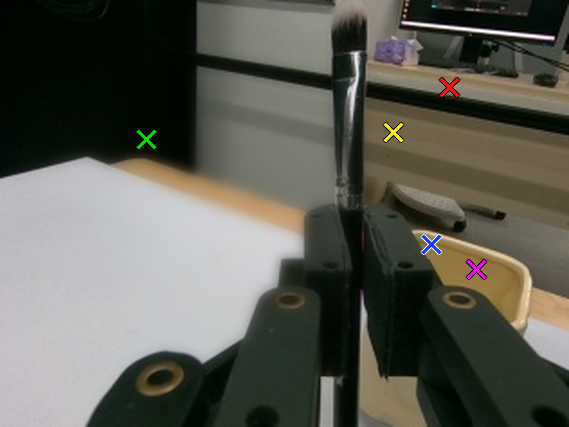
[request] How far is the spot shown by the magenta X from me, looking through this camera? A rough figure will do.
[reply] about 0.25m
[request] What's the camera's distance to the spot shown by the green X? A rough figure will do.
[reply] about 1.59m
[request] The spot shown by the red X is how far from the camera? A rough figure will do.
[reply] about 1.17m
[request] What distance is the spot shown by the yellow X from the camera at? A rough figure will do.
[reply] about 1.42m
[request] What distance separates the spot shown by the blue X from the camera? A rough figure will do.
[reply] about 0.26m
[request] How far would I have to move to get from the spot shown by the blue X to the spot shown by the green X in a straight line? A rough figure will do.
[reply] about 1.51m
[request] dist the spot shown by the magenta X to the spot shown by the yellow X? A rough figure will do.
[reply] about 1.25m
